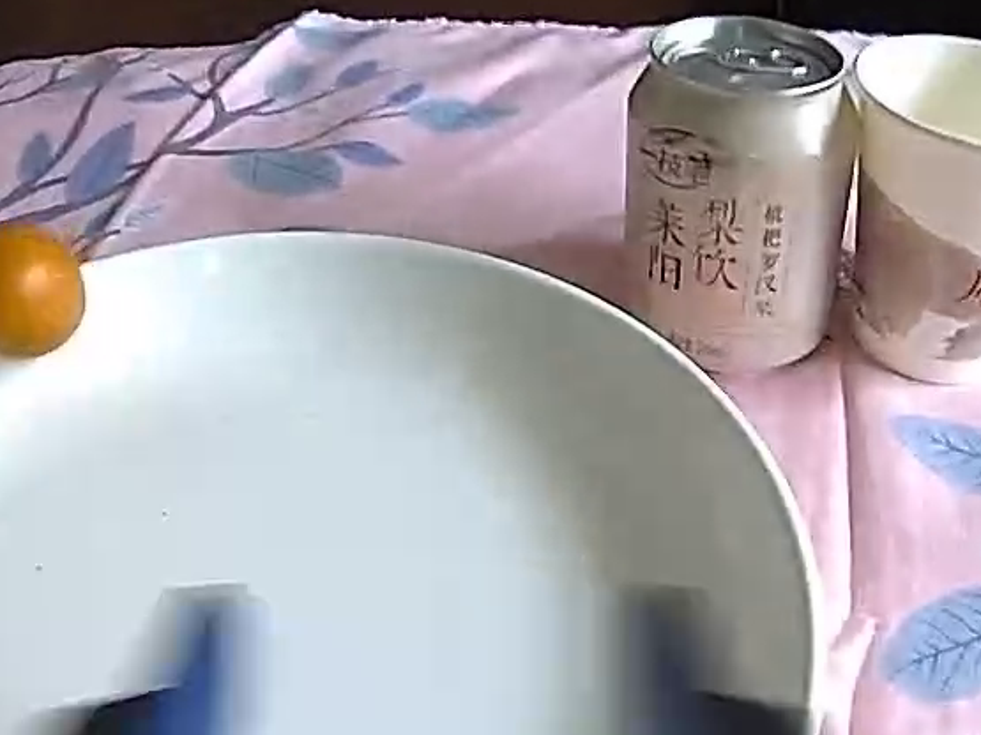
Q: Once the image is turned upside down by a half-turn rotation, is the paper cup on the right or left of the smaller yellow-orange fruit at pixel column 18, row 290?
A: left
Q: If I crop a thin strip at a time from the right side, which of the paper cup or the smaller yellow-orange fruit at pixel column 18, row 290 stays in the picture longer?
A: the smaller yellow-orange fruit
